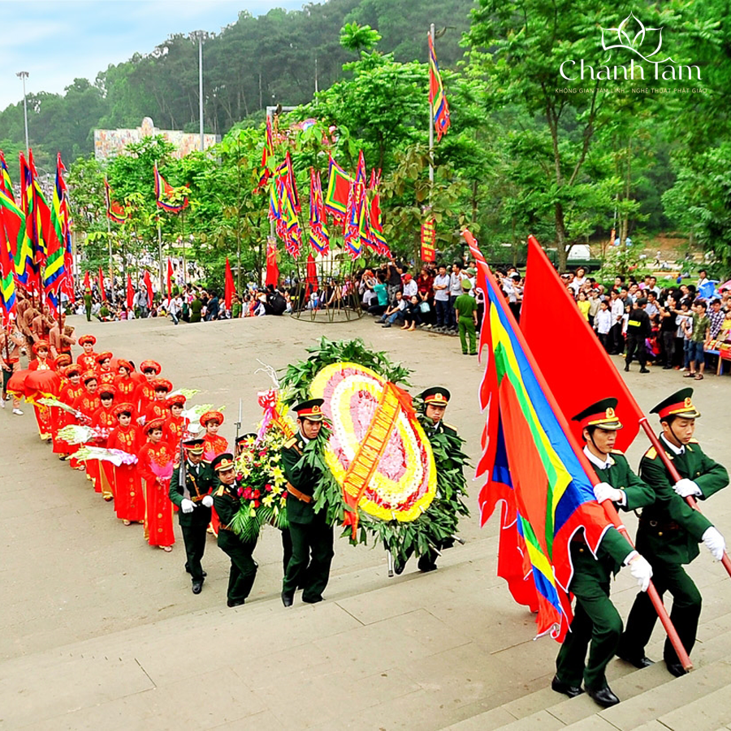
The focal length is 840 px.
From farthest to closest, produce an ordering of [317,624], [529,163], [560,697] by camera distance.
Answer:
[529,163], [317,624], [560,697]

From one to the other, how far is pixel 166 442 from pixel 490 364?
3976 millimetres

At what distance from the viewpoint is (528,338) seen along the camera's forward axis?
5.80m

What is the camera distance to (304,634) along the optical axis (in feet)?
17.7

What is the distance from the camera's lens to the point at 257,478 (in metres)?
6.37

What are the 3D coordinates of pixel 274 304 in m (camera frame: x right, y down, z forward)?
(-2.37, -1.57, 21.80)

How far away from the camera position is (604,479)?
4680 millimetres

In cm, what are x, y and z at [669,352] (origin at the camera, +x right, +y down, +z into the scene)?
(523, -23, 1448)

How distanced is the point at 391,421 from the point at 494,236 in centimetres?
3268

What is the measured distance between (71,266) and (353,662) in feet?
45.6

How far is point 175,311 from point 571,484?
23.4 m

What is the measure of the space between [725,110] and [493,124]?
55.0ft

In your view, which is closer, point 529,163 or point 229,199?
point 529,163

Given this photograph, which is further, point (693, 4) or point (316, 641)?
point (693, 4)

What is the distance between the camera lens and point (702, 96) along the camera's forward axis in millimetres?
18125

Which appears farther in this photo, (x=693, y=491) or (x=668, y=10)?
(x=668, y=10)

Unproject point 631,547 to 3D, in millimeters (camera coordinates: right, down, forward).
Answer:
(1360, 928, 4305)

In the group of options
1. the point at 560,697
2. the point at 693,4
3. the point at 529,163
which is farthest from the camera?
the point at 529,163

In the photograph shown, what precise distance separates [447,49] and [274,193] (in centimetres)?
5197

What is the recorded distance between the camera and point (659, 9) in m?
19.1

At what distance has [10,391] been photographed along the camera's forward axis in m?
12.2

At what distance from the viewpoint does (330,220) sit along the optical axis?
2103 centimetres

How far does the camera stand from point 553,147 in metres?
22.1
